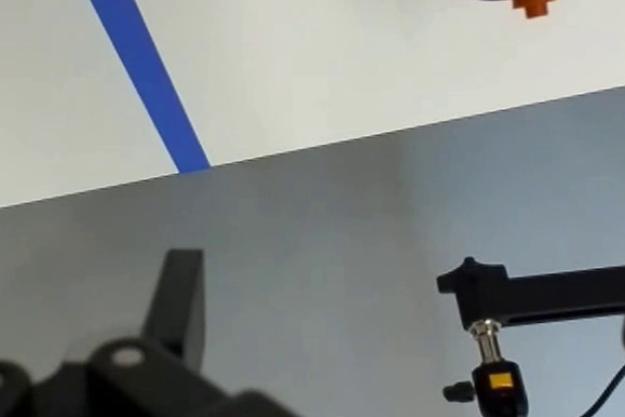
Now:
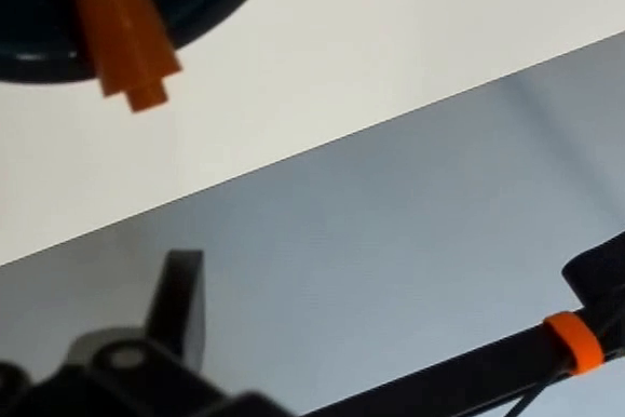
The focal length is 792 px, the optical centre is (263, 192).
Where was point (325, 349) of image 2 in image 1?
hidden
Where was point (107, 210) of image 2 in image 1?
[439, 109]
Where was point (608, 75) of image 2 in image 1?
out of view
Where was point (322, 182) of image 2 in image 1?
[579, 154]
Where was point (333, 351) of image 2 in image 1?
hidden
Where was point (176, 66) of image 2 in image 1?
out of view
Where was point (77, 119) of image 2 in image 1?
[442, 38]
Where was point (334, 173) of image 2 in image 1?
[593, 148]
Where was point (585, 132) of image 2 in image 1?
out of view
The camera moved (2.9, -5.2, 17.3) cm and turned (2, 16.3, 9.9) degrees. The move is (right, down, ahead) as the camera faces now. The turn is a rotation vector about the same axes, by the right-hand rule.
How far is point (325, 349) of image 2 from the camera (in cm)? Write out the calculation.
Match in image 1: hidden, so can't triangulate
Estimated depth ≈ 105.4 cm
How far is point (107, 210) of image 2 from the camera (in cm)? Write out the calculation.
Match in image 1: (439, 109)
Lens distortion: small
Without the rotation = (439, 109) rotated by (-2, -16.3, -9.9) degrees = (198, 129)
Shift in x = 198 - 107 = 91 px
Pixels from centre = 198 - 263 = -65 px
Depth = (focal length * move right - pixels from centre * move ahead) / shift = (792 * 2.9 - (-65) * 17.3) / 91 = (2296.8 - (-1124.5)) / 91 = 3421.3 / 91 = 37.6 cm
